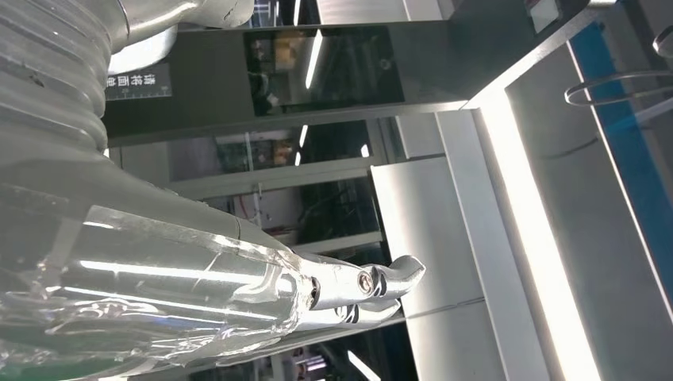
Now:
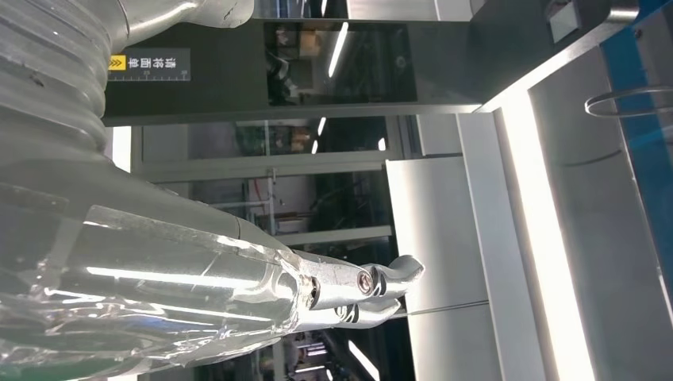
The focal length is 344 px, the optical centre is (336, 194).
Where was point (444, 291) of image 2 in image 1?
[440, 293]
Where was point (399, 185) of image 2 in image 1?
[386, 189]
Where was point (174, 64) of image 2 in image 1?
[153, 80]
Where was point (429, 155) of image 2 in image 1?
[413, 157]
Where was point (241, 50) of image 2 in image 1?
[222, 62]
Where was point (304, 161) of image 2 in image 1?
[288, 173]
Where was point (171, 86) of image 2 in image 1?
[153, 102]
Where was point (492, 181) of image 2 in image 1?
[476, 179]
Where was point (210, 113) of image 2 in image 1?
[194, 128]
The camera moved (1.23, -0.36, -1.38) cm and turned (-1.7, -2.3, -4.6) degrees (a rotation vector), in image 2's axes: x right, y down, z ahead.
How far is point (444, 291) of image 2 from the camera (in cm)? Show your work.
Match in image 1: (440, 293)
Lens distortion: small
Without the rotation = (440, 293) rotated by (1.7, 2.3, 4.6) degrees = (446, 292)
Shift in x = 446 - 444 = 2 px, too small to triangulate
Depth by eye: about 291.6 cm
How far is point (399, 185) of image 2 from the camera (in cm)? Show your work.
Match in image 1: (386, 189)
Lens distortion: small
Without the rotation = (386, 189) rotated by (1.7, 2.3, 4.6) degrees = (401, 183)
Shift in x = 401 - 399 = 2 px, too small to triangulate
Depth by eye: about 306.3 cm
